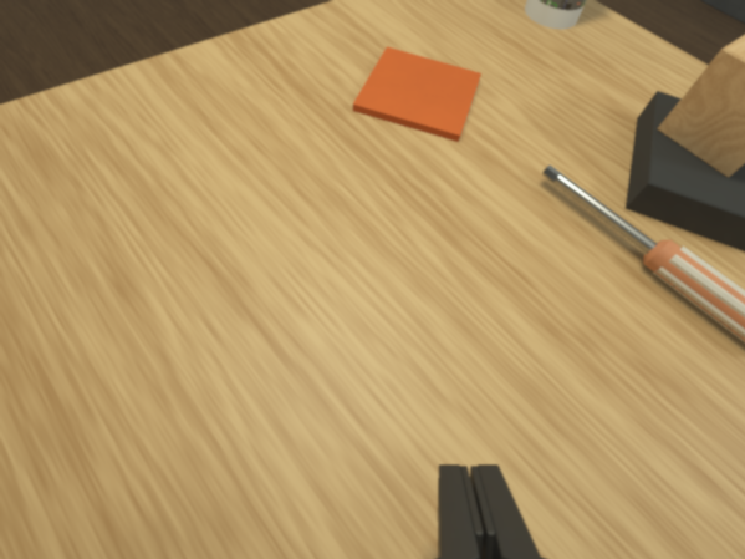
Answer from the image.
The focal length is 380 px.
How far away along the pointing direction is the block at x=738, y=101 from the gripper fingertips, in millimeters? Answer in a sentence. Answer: The block at x=738, y=101 lies ahead of the gripper tips, along the gripper axis, by 151 mm.
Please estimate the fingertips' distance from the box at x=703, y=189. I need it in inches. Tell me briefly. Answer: The box at x=703, y=189 lies roughly 9.3 in from the fingertips.
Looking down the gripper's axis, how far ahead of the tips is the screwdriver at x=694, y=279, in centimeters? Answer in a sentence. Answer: The fingertips would draw level with the screwdriver at x=694, y=279 after a forward move of 11.7 cm.
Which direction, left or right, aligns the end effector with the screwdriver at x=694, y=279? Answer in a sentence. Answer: With respect to the fingers, the screwdriver at x=694, y=279 is located on the right.
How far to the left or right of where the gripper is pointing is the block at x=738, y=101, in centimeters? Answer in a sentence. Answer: Measured left/right from the fingertips, the block at x=738, y=101 sits 16.8 cm to the right.
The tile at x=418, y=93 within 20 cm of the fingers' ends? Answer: No.
